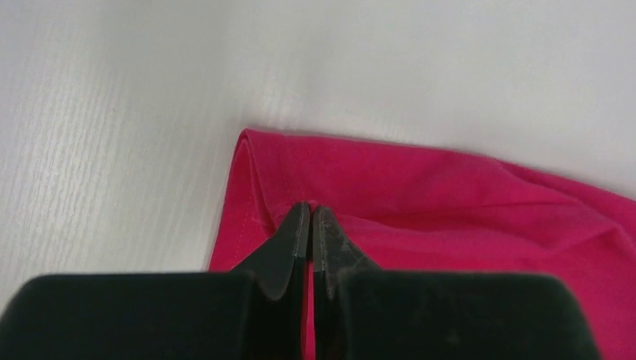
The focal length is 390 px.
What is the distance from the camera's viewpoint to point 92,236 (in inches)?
7.46

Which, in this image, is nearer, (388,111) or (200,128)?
(200,128)

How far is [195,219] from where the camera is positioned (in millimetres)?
200

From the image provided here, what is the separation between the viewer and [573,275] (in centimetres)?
26.7

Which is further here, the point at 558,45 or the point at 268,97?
the point at 558,45

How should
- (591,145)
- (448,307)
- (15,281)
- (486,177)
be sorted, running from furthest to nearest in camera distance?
(591,145), (486,177), (15,281), (448,307)

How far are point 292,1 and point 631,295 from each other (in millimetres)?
314

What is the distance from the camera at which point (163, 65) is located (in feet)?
0.59

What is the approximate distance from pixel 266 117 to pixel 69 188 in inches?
3.92

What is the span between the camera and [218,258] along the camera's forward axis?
8.05 inches

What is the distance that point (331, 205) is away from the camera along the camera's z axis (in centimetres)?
21.0

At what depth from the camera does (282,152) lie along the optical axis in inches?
7.79

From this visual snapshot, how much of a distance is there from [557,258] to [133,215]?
0.26 m

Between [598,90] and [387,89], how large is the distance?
0.14 meters

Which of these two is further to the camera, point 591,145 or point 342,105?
point 591,145

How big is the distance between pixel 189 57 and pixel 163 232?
0.09 metres

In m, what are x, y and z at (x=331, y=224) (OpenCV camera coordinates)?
(0.004, 0.014, 0.121)

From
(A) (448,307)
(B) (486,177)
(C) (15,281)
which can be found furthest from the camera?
(B) (486,177)

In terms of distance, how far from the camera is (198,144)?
19.2 cm

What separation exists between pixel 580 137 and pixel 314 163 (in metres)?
0.18

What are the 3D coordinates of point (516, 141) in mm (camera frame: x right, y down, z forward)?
(122, -24, 237)

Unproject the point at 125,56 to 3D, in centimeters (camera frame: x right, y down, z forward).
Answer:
(-8.9, -5.7, 17.5)

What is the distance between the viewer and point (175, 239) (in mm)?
200
